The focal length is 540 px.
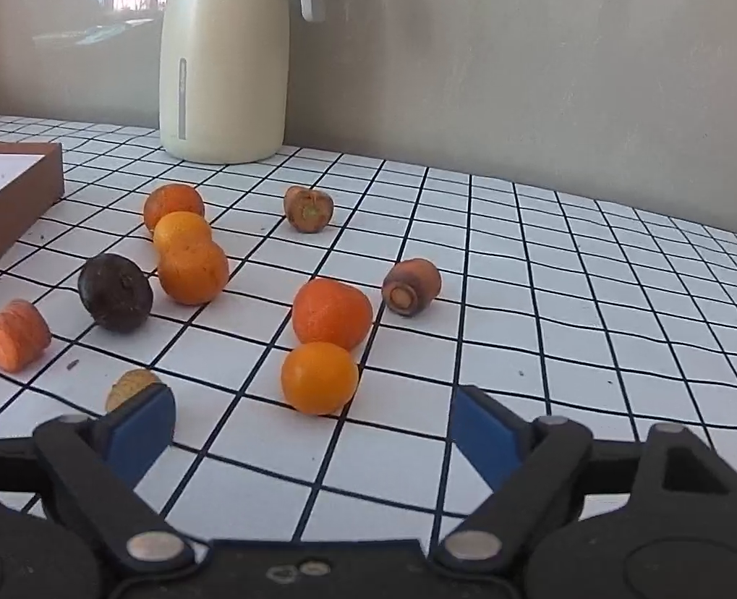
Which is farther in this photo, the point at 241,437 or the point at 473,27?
the point at 473,27

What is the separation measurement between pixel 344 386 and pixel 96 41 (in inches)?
25.14

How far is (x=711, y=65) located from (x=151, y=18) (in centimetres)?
67.6

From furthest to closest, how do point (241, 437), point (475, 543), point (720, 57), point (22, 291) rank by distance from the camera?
1. point (720, 57)
2. point (22, 291)
3. point (241, 437)
4. point (475, 543)

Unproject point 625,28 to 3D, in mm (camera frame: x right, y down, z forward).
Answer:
(286, -284, 483)

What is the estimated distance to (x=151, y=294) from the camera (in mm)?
268

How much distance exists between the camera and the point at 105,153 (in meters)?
0.508

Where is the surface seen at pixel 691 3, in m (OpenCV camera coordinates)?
(0.365, -0.312, 0.449)

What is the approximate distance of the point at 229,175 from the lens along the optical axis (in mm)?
484

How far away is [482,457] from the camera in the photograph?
0.122 metres

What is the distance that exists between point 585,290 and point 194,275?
26.1 centimetres

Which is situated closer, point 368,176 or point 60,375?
point 60,375

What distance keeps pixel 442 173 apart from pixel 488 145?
72 millimetres

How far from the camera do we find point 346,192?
47.5 centimetres

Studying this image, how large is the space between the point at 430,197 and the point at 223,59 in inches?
9.12

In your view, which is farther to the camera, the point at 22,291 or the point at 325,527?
the point at 22,291

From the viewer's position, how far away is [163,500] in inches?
7.02

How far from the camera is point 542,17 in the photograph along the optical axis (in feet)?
1.636

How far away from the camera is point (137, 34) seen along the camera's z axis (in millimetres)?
586

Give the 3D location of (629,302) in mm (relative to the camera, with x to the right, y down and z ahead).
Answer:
(188, 4, 356)

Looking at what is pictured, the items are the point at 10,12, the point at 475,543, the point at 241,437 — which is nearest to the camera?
the point at 475,543

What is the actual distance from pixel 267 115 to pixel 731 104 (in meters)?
0.523

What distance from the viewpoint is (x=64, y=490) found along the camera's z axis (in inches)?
2.61
